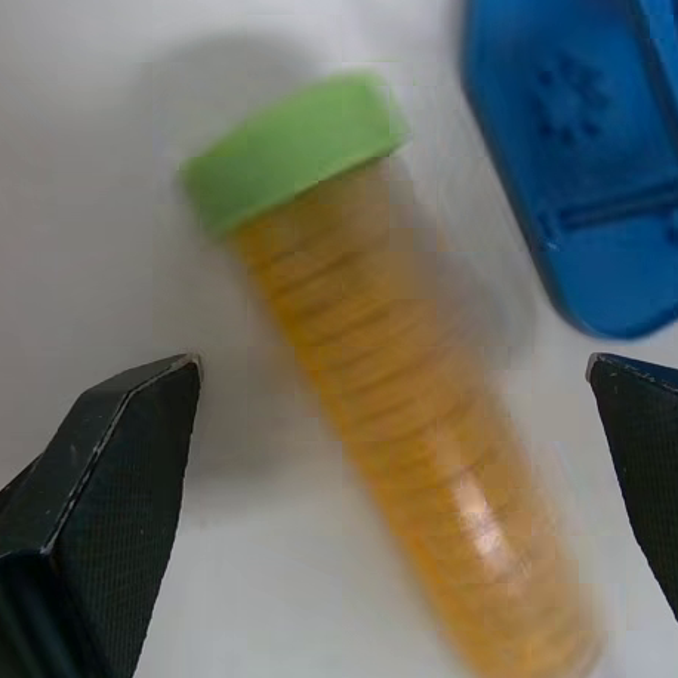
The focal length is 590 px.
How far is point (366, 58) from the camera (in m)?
0.105
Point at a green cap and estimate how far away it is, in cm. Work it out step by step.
Position in the image: (339, 123)
Opposite edges: (271, 106), (310, 186)
Span in pixels = √((310 − 271)² + (186 − 106)²) = 89 px
Real span ≈ 1.4 cm
Distance = focal length × real span / span in pixels = 590 × 1.4 / 89 = 9.3 cm
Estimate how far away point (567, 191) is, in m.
0.112
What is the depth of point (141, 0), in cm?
9.6
